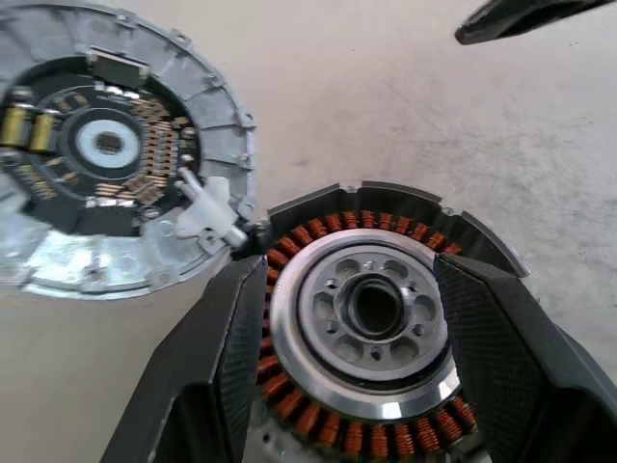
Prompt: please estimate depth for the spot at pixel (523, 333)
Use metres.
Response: around 0.064 metres

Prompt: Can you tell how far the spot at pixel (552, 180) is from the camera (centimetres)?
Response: around 17.6 centimetres

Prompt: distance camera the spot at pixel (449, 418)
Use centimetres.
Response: around 9.3 centimetres

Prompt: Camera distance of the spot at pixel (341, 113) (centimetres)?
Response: around 20.5 centimetres

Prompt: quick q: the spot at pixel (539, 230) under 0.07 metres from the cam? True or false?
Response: false

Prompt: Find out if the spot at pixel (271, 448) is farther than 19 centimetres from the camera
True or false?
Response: false

